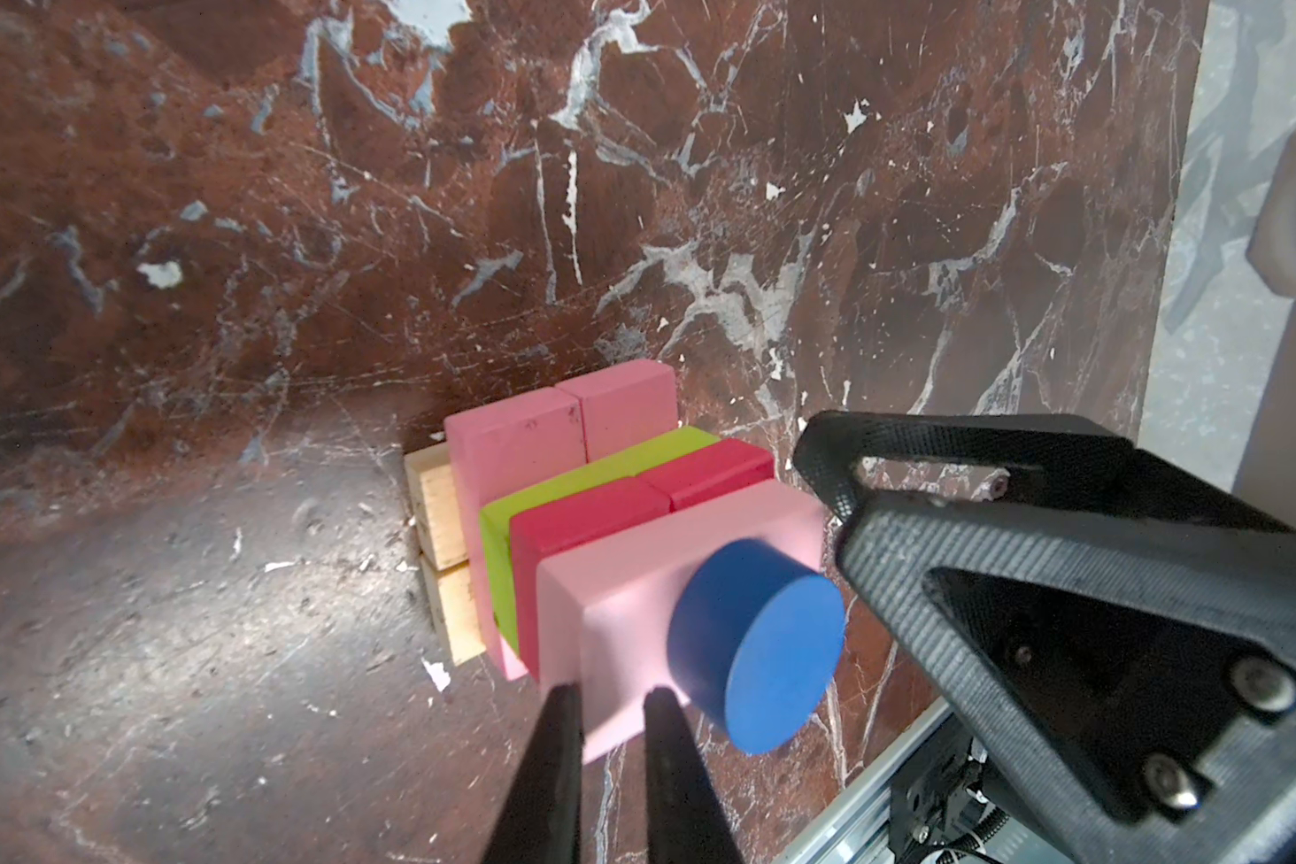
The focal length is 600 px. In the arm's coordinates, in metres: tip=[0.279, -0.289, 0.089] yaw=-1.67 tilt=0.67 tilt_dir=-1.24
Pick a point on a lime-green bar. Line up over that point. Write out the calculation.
Lime-green bar: pixel (580, 481)
Where the gripper would land: (532, 638)
Error right in the picture ~ 0.021 m
Error up in the picture ~ 0.021 m
Picture right, in the arm's axes = (cos(yaw), sin(yaw)) = (cos(-1.67), sin(-1.67)) = (-0.099, -0.995)
Picture up, in the arm's axes = (-sin(yaw), cos(yaw)) = (0.995, -0.099)
Move = error right * picture right + error up * picture up = 0.021 * (-0.099, -0.995) + 0.021 * (0.995, -0.099) = (0.019, -0.023) m
Goal = tip + move = (0.279, -0.289) + (0.019, -0.023) = (0.298, -0.312) m
Length of the move = sqrt(0.019**2 + (-0.023)**2) = 0.030 m
Lined up already (within 0.02 m)? 0.030 >= 0.02, so no
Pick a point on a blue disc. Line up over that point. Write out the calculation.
Blue disc: pixel (759, 645)
Where the gripper would land: (532, 638)
Error right in the picture ~ 0.019 m
Error up in the picture ~ 0.013 m
Picture right, in the arm's axes = (cos(yaw), sin(yaw)) = (cos(-1.67), sin(-1.67)) = (-0.099, -0.995)
Picture up, in the arm's axes = (-sin(yaw), cos(yaw)) = (0.995, -0.099)
Move = error right * picture right + error up * picture up = 0.019 * (-0.099, -0.995) + 0.013 * (0.995, -0.099) = (0.011, -0.020) m
Goal = tip + move = (0.279, -0.289) + (0.011, -0.020) = (0.290, -0.309) m
Length of the move = sqrt(0.011**2 + (-0.020)**2) = 0.023 m
Lined up already (within 0.02 m)? 0.023 >= 0.02, so no
